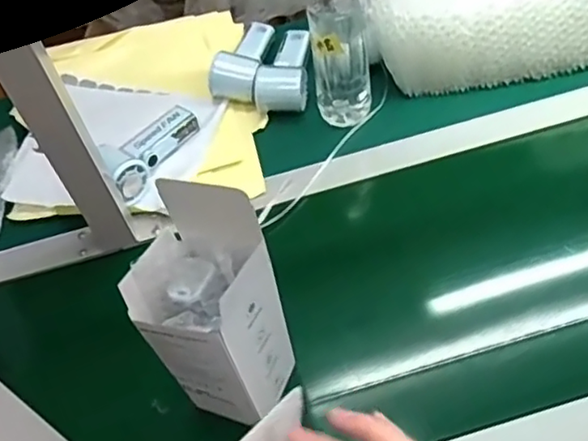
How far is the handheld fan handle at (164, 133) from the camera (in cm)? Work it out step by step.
Edges: (135, 157), (192, 112)
Physical size ≈ 8.8 cm
Size in pixels = √((192 - 135)² + (157 - 112)²) = 73 px
Focal length ≈ 630 px
Distance = focal length · physical size / size in pixels = 630 · 8.8 / 73 = 75.9 cm
